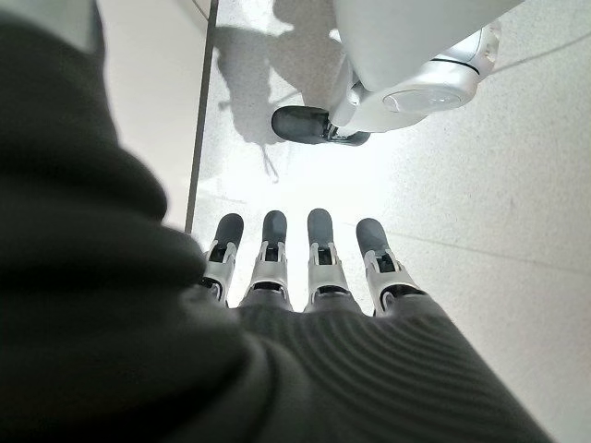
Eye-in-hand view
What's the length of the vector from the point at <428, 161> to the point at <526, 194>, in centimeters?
Around 17.6 centimeters.
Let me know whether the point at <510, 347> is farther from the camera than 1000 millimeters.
no
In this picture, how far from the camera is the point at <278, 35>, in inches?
It's 19.3 inches away.
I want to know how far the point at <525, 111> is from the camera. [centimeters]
Around 44.7 centimeters.
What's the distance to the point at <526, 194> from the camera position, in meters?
0.473 meters, roughly.
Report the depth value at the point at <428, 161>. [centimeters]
Roughly 49.6 centimeters.
